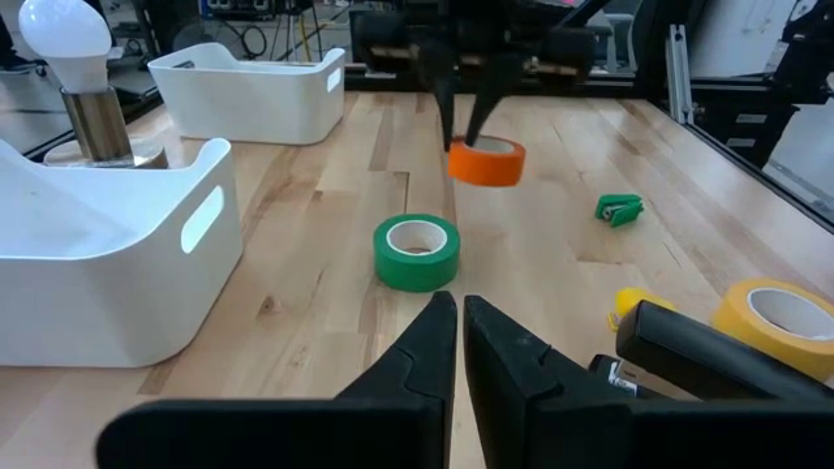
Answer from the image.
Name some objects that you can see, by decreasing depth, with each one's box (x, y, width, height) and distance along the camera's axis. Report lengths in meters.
- white plastic basket: [149, 43, 195, 102], 0.452 m
- metal lamp base: [43, 138, 125, 31], 0.418 m
- green plastic clip: [596, 194, 48, 34], 0.357 m
- white light bulb: [18, 0, 93, 94], 0.340 m
- green tape roll: [374, 214, 86, 78], 0.320 m
- yellow plastic object: [609, 288, 66, 44], 0.257 m
- yellow tape roll: [712, 279, 122, 103], 0.252 m
- white plastic basket: [0, 139, 242, 228], 0.183 m

